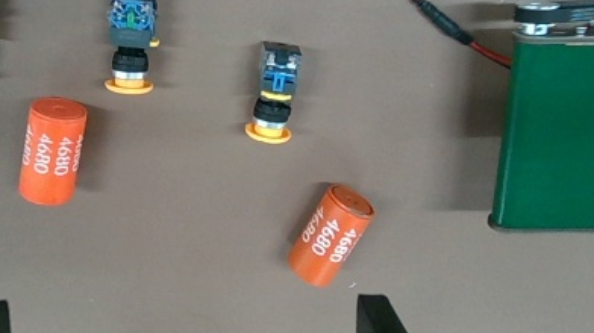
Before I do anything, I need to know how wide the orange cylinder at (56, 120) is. about 0.044 metres
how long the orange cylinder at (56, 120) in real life about 0.090 metres
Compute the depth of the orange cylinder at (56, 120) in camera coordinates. about 0.469 metres
